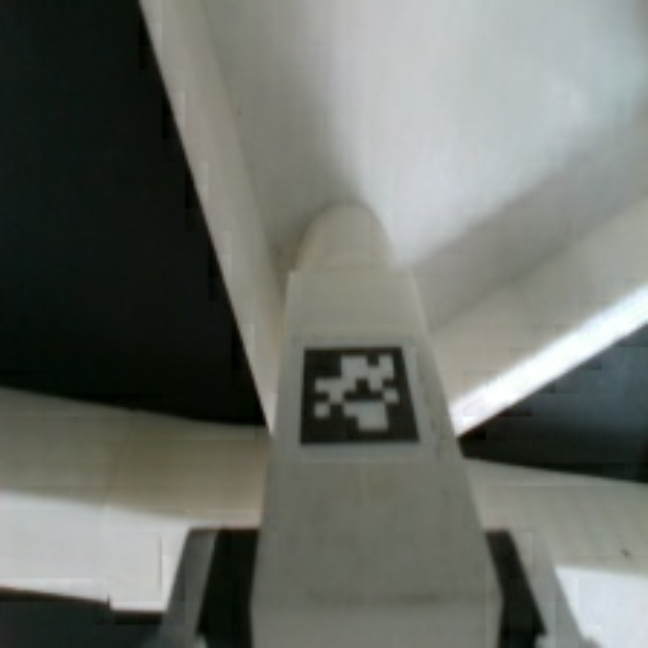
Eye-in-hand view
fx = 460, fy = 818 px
Q1. Tell me: the surface at (122, 319) or the surface at (545, 331), which is nearer the camera?
1: the surface at (122, 319) 2: the surface at (545, 331)
A1. 2

Q2. is the camera less than 18 centimeters away from the surface at (429, 203)
1: No 2: Yes
A2. 2

Q3. Taking 30 centimeters as the threshold, is the surface at (88, 594) beyond it from the camera?
1: Yes 2: No
A3. 2

